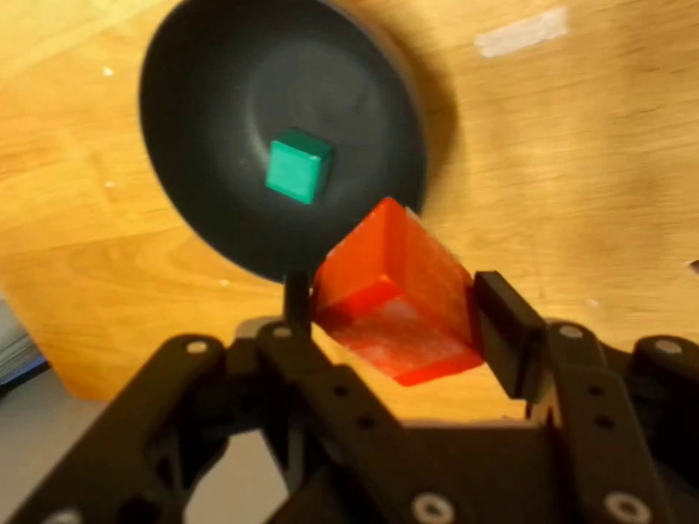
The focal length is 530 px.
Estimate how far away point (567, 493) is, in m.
0.077
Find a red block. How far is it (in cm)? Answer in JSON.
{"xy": [400, 298], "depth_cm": 13.3}
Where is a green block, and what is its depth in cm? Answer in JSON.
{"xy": [298, 169], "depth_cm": 33.5}
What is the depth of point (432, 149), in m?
0.319
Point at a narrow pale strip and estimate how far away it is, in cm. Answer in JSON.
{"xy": [520, 33], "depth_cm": 26.6}
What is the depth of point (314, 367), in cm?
10.4
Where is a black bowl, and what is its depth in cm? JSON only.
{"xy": [189, 117], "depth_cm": 35.3}
